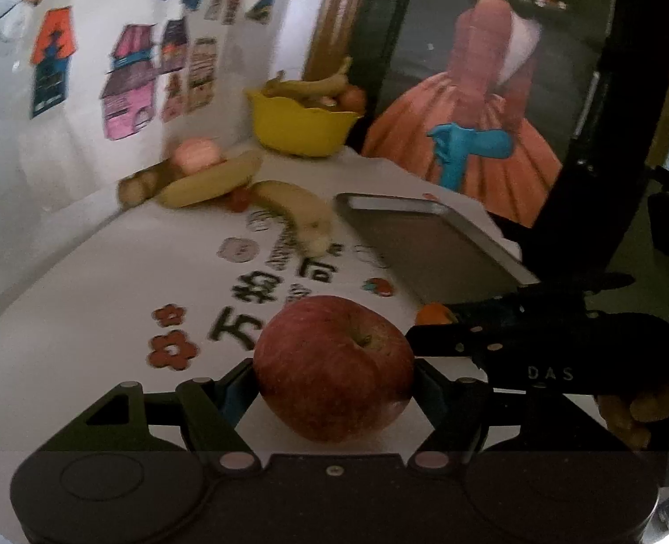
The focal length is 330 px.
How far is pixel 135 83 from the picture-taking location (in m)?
0.24

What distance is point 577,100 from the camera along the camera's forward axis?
2.319ft

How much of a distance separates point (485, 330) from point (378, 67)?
85.6cm

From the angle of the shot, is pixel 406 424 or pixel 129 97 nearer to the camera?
pixel 406 424

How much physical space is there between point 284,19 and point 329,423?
2.434 feet

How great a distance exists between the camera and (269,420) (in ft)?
0.53

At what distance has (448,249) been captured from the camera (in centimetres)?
40.1

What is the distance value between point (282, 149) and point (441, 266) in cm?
34.5

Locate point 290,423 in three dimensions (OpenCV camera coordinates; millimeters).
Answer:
(-17, 60, 121)

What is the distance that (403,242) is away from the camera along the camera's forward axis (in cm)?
38.0

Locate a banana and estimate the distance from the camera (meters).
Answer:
[314,85], 0.513 meters

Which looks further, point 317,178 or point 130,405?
point 317,178

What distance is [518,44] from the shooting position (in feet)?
2.17

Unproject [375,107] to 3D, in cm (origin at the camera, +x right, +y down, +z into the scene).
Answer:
(11.2, -45.7, 84.0)

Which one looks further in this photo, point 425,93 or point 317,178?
point 425,93

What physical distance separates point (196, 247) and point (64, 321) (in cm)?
13.4

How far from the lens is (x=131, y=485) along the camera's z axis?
0.04 m

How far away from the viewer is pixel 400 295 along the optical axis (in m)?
0.29
